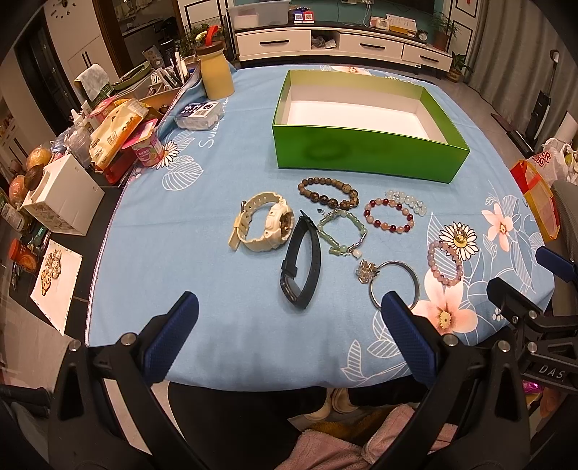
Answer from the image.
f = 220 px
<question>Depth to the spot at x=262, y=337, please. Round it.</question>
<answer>Approximately 20 cm.</answer>
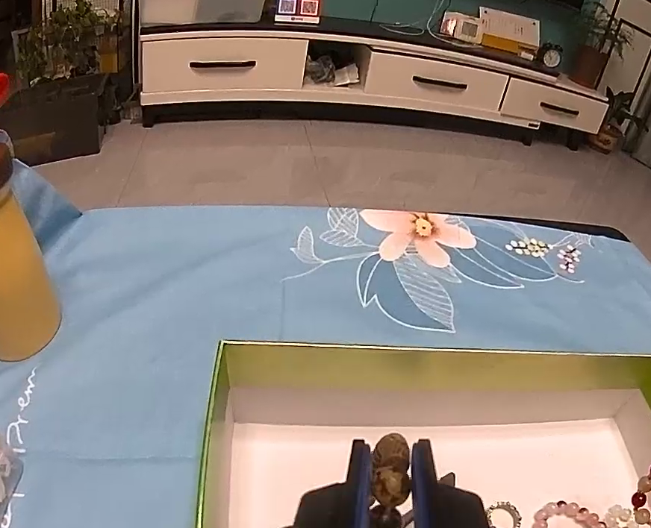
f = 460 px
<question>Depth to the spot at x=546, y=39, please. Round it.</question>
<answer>Approximately 188 cm.</answer>
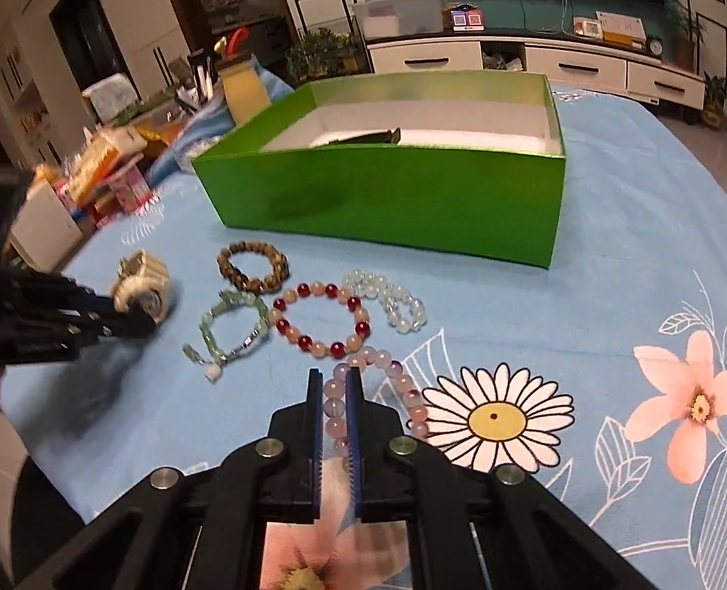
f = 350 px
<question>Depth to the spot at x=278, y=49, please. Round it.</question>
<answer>Approximately 311 cm.</answer>
